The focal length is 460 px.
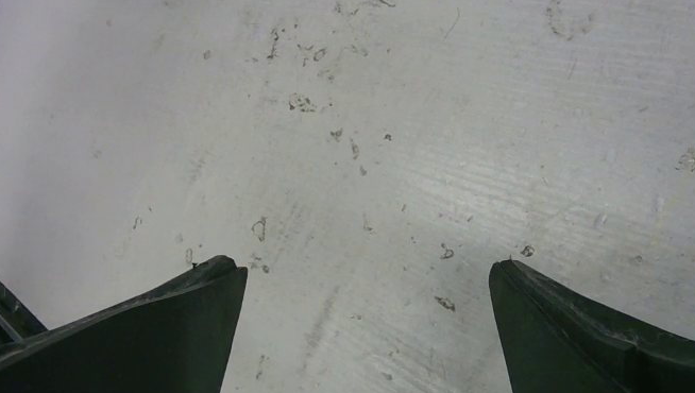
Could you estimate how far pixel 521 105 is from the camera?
0.216 meters

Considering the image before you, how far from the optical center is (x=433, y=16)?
0.252 metres

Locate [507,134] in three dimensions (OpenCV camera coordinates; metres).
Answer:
(0.077, -0.030, 0.217)

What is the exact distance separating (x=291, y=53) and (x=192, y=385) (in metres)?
0.230

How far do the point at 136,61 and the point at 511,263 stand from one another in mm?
353

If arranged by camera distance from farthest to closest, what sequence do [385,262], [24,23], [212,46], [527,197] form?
[24,23], [212,46], [385,262], [527,197]

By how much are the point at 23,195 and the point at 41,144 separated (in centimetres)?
4.8

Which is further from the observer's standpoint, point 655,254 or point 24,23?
point 24,23

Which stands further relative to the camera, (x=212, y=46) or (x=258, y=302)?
(x=212, y=46)

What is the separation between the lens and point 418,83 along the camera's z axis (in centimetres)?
24.7

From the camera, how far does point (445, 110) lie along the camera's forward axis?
23.5cm

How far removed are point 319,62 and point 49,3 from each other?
35.2 centimetres

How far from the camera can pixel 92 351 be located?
76mm

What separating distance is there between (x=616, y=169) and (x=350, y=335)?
148 mm

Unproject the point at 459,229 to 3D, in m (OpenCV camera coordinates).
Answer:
(0.054, 0.016, 0.218)

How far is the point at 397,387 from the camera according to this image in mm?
217

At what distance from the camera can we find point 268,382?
0.833ft

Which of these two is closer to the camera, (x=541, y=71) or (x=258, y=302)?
(x=541, y=71)

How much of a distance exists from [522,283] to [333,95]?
18.5 centimetres

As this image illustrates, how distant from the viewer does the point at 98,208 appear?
1.199 feet

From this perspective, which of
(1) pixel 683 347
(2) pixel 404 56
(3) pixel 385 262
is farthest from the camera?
(2) pixel 404 56

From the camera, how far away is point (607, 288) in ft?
0.596

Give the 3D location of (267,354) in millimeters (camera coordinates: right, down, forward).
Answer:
(-44, 88, 258)
